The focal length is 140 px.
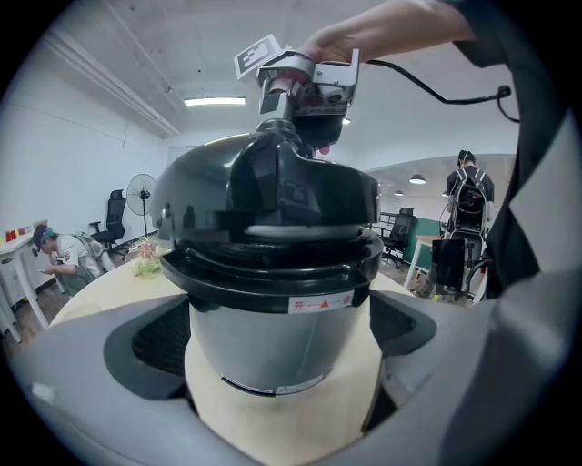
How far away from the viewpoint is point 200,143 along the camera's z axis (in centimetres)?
298.7

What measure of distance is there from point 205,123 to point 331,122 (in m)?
4.579

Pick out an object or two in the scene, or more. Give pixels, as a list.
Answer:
- lid (272, 187)
- pressure cooker (272, 332)

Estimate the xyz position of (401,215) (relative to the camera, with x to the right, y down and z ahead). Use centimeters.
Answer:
(244.6, -33.4, 246.0)

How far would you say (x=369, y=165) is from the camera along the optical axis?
140.30 inches

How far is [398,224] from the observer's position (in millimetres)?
2482

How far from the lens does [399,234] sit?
2.410 metres

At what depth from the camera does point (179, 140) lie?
110.44 inches

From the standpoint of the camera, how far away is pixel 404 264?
2.320 meters

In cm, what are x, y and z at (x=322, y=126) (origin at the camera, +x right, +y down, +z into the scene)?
(5.2, -16.2, 17.8)

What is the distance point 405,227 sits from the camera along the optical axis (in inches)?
91.29

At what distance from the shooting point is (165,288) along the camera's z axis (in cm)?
28.8
